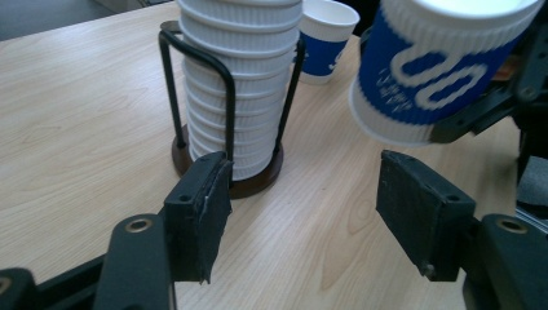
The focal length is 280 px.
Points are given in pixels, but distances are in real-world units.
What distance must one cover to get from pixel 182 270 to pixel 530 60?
21.3 centimetres

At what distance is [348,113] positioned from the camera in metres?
0.362

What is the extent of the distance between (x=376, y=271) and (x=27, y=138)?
1.070 ft

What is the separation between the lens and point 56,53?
1.137 feet

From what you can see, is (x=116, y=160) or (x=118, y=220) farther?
(x=116, y=160)

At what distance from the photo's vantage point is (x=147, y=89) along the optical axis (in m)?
0.326

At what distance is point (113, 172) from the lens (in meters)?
0.244

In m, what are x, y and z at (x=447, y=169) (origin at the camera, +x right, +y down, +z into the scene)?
(0.200, 0.018, 0.318)

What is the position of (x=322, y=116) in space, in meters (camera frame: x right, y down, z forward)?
(0.061, -0.047, 0.347)

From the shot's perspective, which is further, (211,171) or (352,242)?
(352,242)

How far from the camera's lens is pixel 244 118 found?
0.196 meters

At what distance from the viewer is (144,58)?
368 mm

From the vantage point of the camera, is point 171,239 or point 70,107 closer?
point 171,239

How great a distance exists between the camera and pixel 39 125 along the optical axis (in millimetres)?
265

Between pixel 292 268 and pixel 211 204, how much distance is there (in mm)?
152

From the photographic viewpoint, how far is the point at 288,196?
25.7 centimetres

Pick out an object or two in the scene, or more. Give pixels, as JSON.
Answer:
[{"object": "black wire holder", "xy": [229, 137]}]

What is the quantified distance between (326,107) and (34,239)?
0.313m
